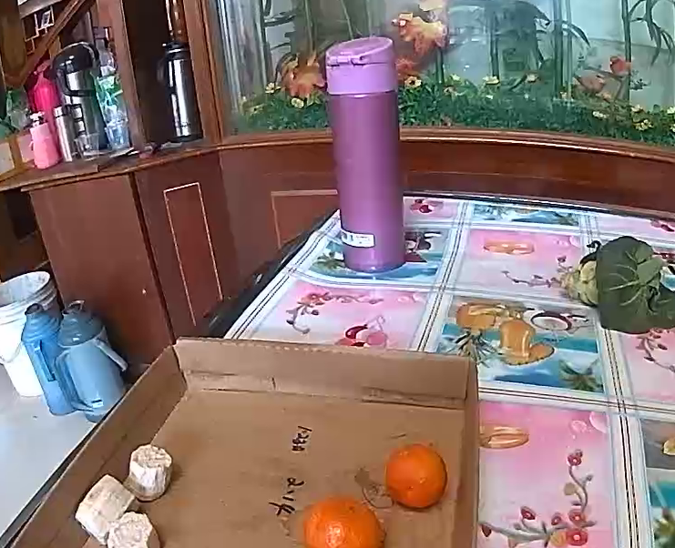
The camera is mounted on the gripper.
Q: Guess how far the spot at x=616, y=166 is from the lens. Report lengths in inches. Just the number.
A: 47.7
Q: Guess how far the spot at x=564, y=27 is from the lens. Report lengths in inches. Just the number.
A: 47.7
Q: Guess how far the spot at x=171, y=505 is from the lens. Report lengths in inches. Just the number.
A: 10.9
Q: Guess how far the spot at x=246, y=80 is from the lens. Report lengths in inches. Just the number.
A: 58.5
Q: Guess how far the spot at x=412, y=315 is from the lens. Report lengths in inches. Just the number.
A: 18.2
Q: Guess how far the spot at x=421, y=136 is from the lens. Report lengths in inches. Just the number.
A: 52.4
